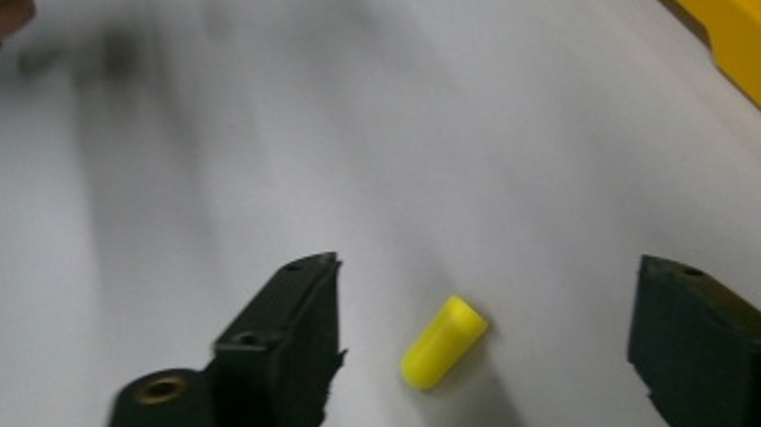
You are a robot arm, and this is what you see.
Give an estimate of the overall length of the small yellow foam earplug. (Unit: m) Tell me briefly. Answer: The longest visible dimension of the small yellow foam earplug is 0.026 meters.
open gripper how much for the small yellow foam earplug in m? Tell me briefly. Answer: The real width of the small yellow foam earplug is roughly 0.012 meters.
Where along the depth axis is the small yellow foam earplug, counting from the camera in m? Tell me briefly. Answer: In camera coordinates, the small yellow foam earplug has a depth of 0.128 meters.
